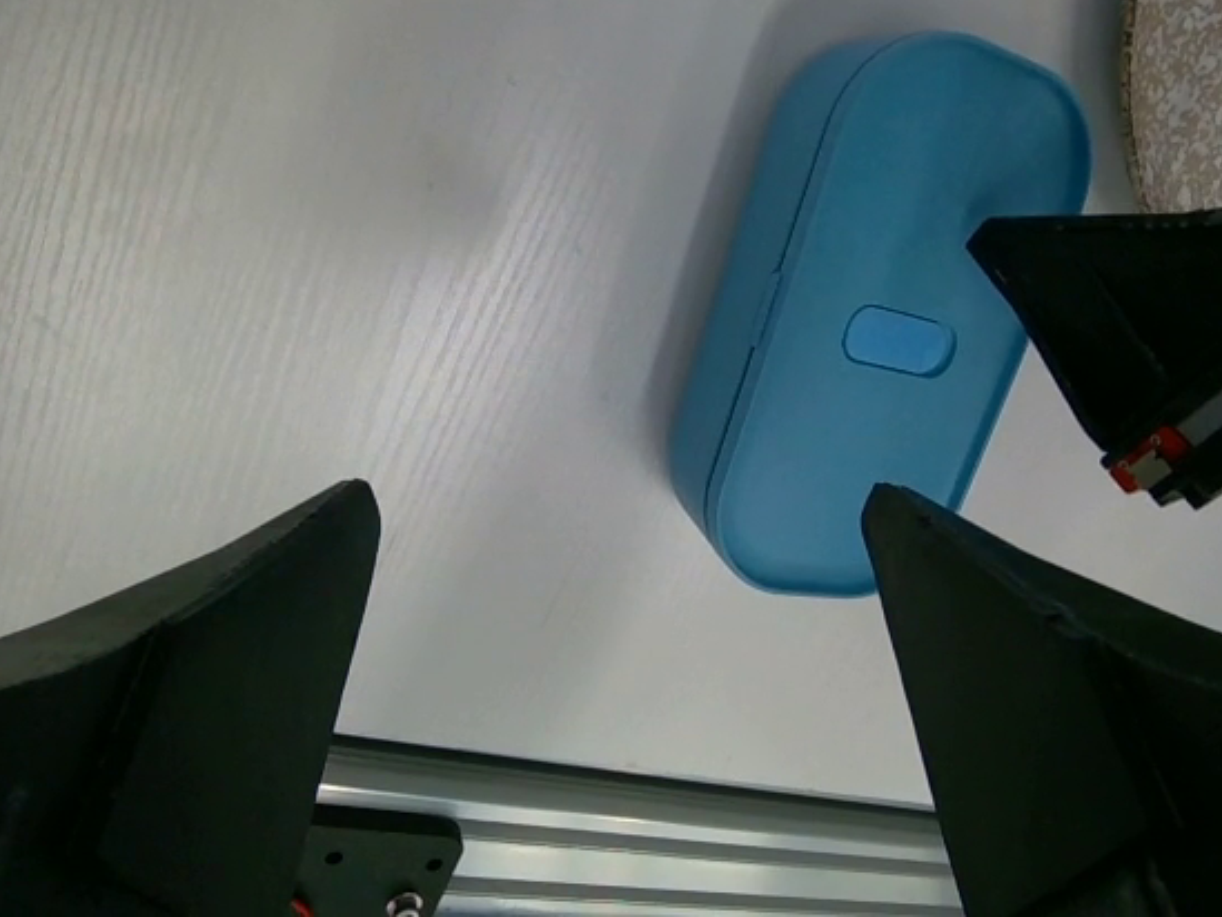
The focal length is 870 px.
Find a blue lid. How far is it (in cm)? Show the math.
Location: (889, 348)
Endpoints: (782, 591), (1000, 50)
Span in pixels = √((1000 − 782)² + (591 − 50)²) = 583 px
True span ≈ 18.6 cm
Distance from the camera = focal length × true span ÷ span in pixels = 870 × 18.6 ÷ 583 = 27.8 cm
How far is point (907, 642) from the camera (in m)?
0.130
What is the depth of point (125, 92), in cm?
23.0
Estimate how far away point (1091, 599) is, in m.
0.093
